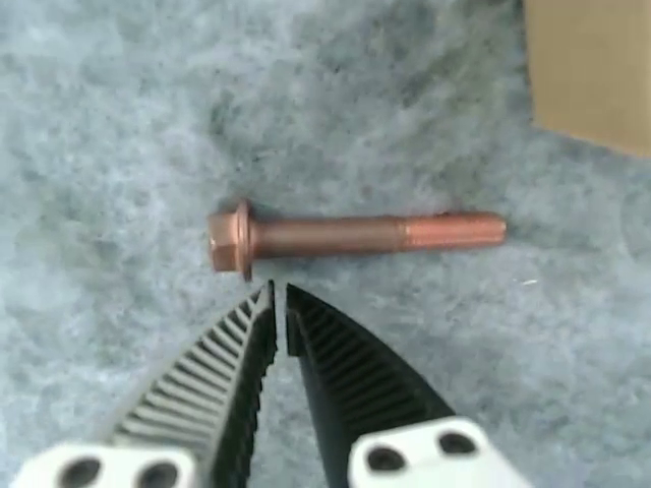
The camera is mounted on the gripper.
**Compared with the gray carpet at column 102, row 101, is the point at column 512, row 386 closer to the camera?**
Nope

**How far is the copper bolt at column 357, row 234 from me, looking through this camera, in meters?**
It's about 0.120 m away.

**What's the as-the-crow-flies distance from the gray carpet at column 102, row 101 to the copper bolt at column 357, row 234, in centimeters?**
Approximately 7.3 cm.

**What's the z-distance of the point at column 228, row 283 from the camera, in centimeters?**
Roughly 13.2 cm from the viewpoint.

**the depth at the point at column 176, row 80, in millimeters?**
115 mm or so.

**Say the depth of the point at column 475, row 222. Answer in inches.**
That's 4.8 in.

